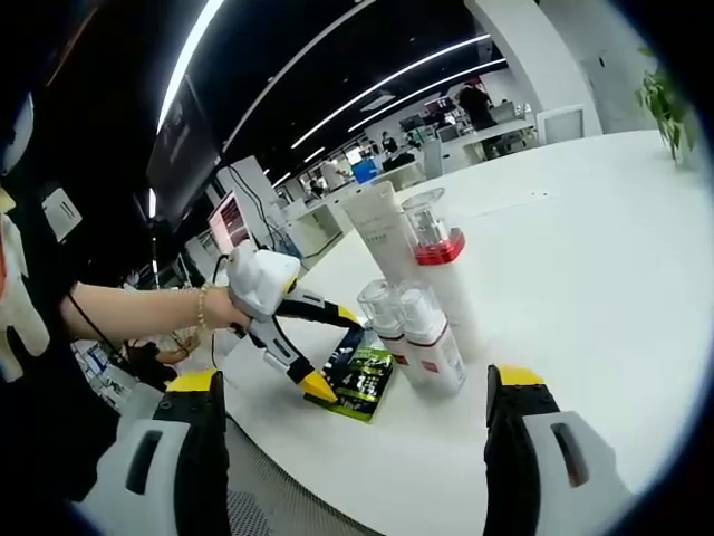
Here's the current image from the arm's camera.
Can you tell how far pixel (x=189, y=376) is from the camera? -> 0.080 metres.
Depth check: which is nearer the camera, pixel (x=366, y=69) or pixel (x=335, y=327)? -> Pixel (x=335, y=327).
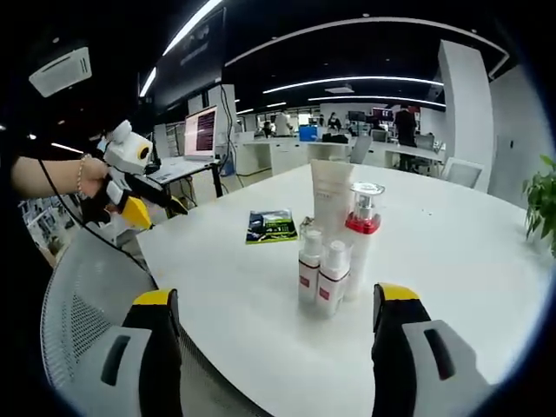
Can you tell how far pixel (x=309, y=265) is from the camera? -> 0.204 metres.
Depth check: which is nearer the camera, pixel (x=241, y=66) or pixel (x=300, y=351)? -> Pixel (x=300, y=351).
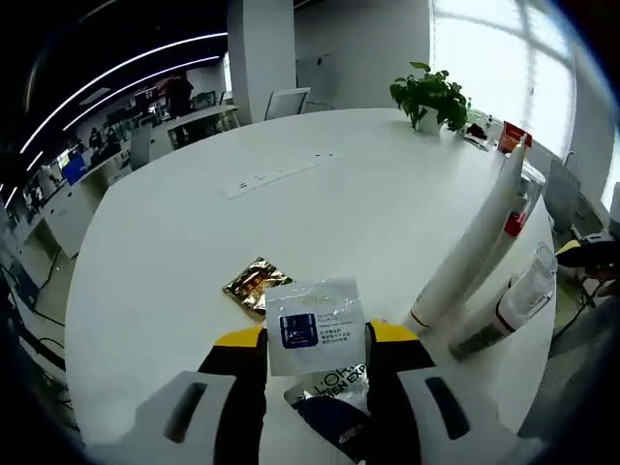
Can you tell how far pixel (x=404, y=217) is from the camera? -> 0.303 metres.
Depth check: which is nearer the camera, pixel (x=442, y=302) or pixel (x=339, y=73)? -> Pixel (x=442, y=302).
